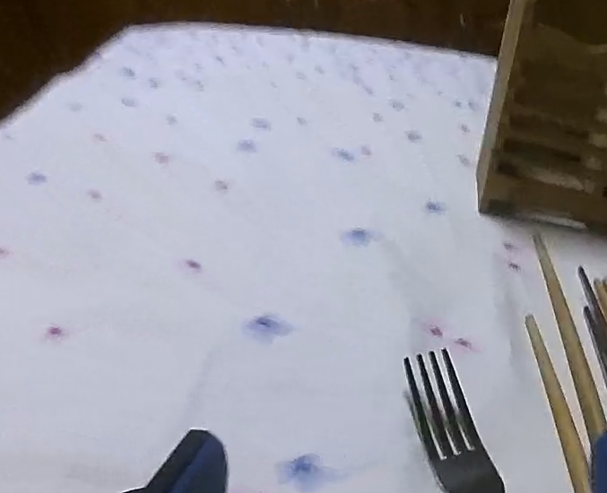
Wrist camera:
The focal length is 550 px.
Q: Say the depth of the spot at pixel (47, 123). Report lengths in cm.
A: 38.2 centimeters
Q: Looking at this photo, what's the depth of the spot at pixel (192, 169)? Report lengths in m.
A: 0.334 meters
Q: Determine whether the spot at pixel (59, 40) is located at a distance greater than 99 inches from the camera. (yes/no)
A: no
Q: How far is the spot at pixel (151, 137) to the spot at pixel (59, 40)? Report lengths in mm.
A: 1239 millimeters
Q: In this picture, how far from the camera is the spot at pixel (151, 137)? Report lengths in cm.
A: 36.7 centimeters
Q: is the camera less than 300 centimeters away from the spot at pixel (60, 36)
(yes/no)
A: yes
